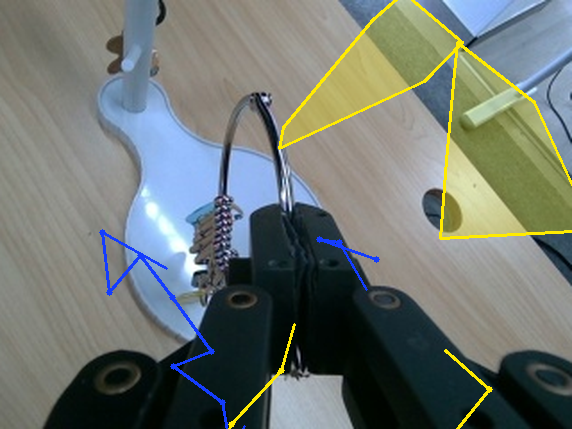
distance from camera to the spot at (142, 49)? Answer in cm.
25.3 cm
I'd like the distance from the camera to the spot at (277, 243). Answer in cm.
9.1 cm
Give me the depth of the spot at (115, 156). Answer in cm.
30.6 cm
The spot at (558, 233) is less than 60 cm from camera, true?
no
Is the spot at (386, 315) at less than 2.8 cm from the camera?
no
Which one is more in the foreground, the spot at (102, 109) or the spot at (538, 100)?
the spot at (102, 109)
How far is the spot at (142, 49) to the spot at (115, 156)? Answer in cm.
9.3 cm
